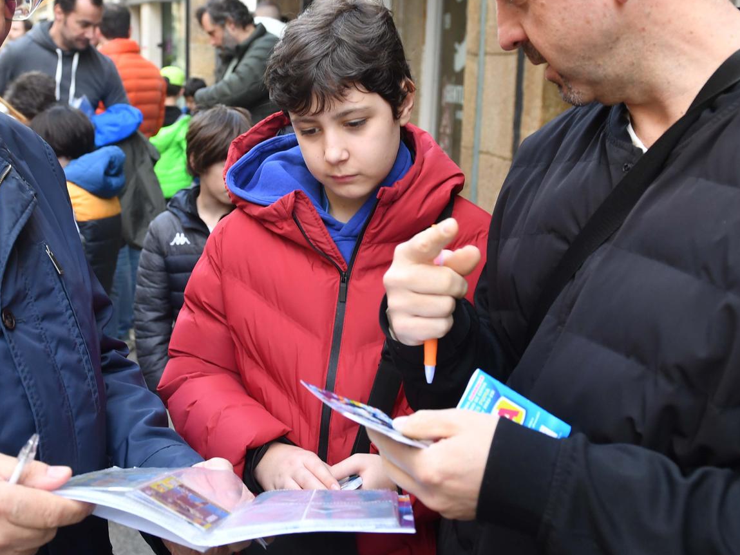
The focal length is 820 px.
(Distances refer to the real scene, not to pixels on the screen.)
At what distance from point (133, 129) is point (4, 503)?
3.69m

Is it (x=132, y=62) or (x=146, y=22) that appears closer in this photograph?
(x=132, y=62)

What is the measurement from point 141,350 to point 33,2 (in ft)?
5.53

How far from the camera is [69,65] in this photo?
491cm

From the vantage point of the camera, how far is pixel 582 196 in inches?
56.3

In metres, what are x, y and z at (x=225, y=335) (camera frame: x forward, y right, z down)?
(1.90, -0.34, 0.13)

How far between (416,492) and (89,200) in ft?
10.8

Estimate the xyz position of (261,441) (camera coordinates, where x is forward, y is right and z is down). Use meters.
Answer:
(1.66, -0.22, 0.33)

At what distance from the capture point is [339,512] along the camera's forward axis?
3.95 feet

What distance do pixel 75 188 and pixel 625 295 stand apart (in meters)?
3.42

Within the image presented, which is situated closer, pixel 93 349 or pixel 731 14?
pixel 731 14

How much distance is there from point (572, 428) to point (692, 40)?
2.00ft

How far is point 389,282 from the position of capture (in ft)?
4.39

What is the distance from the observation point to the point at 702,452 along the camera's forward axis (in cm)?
116

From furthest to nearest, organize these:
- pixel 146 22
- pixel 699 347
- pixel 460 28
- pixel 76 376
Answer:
1. pixel 146 22
2. pixel 460 28
3. pixel 76 376
4. pixel 699 347

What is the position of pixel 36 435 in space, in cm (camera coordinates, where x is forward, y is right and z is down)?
(111, -46, 22)

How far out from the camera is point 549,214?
1.47m

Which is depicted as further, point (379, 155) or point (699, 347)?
point (379, 155)

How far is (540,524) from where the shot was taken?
116 cm

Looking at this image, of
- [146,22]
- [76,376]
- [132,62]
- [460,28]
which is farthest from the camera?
[146,22]

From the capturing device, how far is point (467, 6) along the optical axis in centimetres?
665

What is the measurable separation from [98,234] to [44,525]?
3.23 meters

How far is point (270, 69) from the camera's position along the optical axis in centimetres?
192
